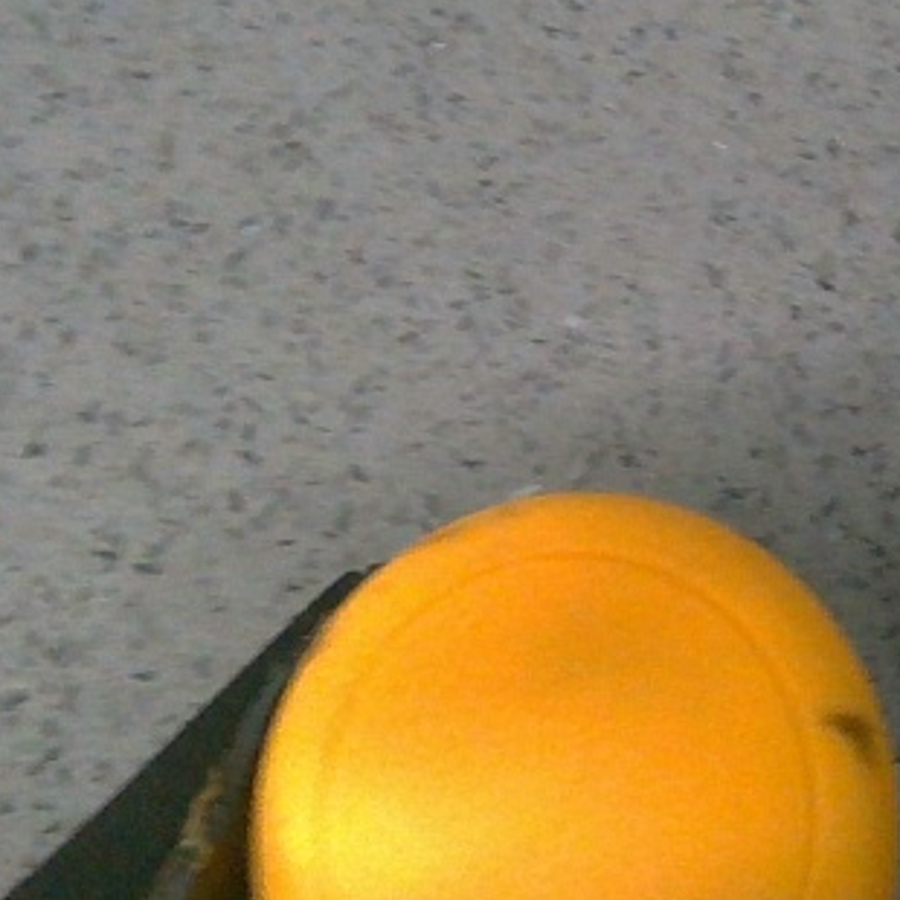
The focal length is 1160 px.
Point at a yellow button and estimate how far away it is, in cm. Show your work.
Pixel: (570, 765)
Opposite edges: (262, 760), (892, 760)
Size in the image = 892 - 262 = 630 px
Real size ≈ 3.8 cm
Distance from the camera = focal length * real size / size in the image = 1160 * 3.8 / 630 = 7.0 cm
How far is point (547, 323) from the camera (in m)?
0.17
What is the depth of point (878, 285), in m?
0.17
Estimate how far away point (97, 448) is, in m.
0.16
